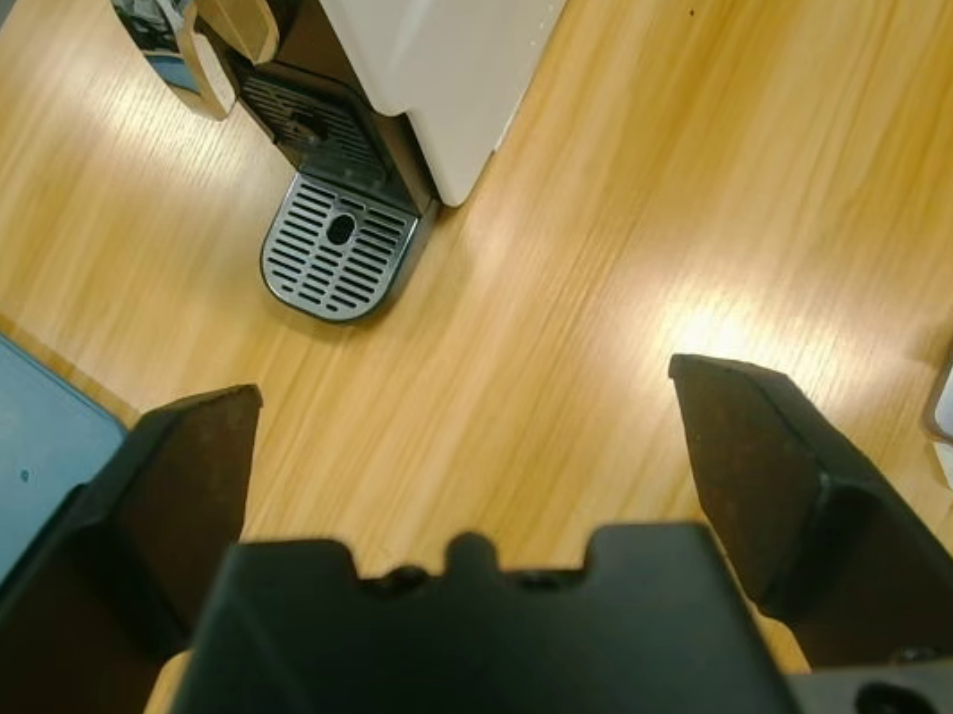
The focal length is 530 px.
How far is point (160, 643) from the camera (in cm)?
8.5
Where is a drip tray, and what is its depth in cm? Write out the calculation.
Location: (335, 249)
Edge pixels: (313, 313), (360, 195)
Apparent span = √((360 − 313)² + (313 − 195)²) = 127 px
Physical span ≈ 7.4 cm
Distance from the camera = focal length × physical span / apparent span = 530 × 7.4 / 127 = 30.9 cm
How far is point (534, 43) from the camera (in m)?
0.306
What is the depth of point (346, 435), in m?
0.320
